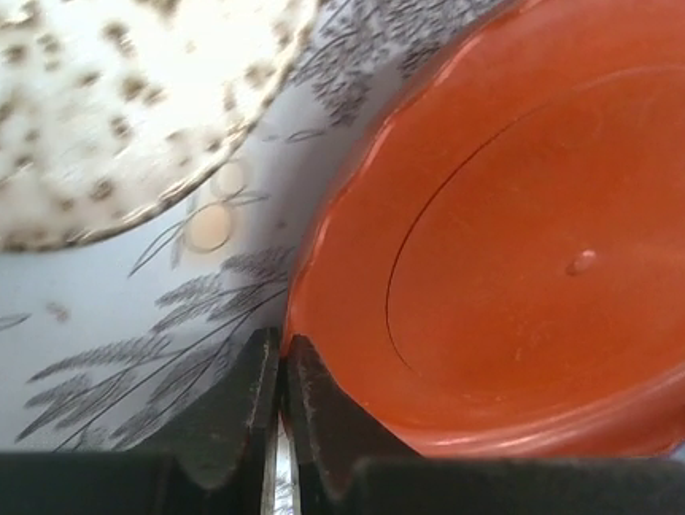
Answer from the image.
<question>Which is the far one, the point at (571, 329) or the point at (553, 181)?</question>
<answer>point at (571, 329)</answer>
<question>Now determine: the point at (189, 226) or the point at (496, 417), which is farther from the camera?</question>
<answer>point at (496, 417)</answer>
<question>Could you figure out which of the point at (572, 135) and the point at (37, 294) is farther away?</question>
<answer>point at (572, 135)</answer>
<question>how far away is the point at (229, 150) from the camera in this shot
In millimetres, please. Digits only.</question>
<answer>110</answer>
